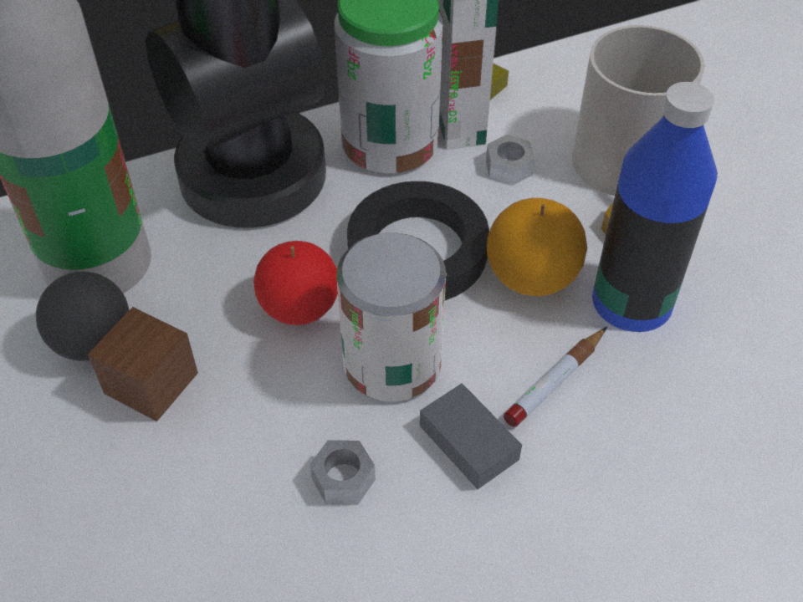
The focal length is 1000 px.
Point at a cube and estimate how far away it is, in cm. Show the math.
Pixel: (144, 363)
Opposite edges: (108, 332), (180, 392)
Span in pixels = √((180 - 108)² + (392 - 332)²) = 94 px
True span ≈ 6.8 cm
Depth = focal length × true span / span in pixels = 1000 × 6.8 / 94 = 72.3 cm
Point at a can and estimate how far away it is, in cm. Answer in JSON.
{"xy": [391, 315], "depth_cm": 65.1}
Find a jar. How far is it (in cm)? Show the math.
Pixel: (389, 81)
Opposite edges: (338, 86), (440, 86)
Span in pixels = 440 - 338 = 102 px
True span ≈ 8.5 cm
Depth = focal length × true span / span in pixels = 1000 × 8.5 / 102 = 83.3 cm
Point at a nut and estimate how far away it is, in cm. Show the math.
Pixel: (339, 456)
Opposite edges: (310, 471), (374, 471)
Span in pixels = 374 - 310 = 64 px
True span ≈ 4.3 cm
Depth = focal length × true span / span in pixels = 1000 × 4.3 / 64 = 67.2 cm
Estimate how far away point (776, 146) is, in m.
0.910
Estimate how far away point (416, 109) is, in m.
0.832
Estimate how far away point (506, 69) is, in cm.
95.2
